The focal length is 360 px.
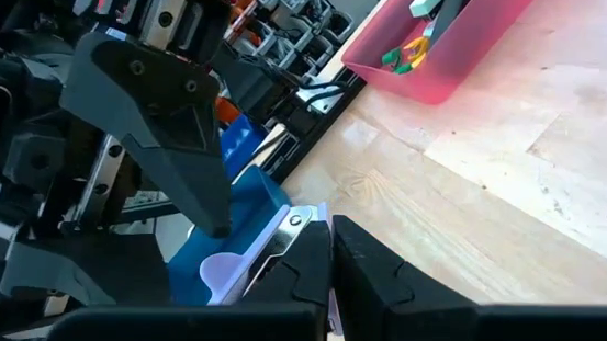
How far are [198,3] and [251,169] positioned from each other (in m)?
0.42

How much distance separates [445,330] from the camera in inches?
1.63

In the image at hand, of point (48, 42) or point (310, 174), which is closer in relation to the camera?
point (48, 42)

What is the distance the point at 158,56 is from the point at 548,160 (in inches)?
12.31

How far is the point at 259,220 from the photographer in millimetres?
574

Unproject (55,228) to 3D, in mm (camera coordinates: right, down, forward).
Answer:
(-113, 26, 158)

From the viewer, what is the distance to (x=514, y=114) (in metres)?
0.35

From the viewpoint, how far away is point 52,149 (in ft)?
0.48

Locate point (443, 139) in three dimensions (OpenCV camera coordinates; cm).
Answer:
(15.6, -3.4, 40.0)

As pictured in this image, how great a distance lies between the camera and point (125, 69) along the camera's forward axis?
12.8 cm

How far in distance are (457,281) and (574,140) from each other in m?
0.15

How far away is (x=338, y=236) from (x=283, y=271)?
0.079 ft

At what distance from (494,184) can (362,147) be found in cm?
20.4

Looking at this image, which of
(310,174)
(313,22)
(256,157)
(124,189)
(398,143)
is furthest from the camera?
(313,22)

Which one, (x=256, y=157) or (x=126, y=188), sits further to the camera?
(x=256, y=157)

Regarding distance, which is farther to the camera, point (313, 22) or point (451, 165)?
point (313, 22)

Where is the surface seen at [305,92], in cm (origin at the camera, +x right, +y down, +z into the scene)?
(0.3, -13.5, 62.0)

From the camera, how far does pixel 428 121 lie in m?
0.43

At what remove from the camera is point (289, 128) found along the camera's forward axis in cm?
59.6

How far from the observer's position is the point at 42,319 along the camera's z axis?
170 mm

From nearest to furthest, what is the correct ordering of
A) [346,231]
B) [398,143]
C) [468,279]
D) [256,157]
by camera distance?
[346,231] < [468,279] < [398,143] < [256,157]

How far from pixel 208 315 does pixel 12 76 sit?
156 mm

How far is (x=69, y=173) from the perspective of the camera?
15.4 cm
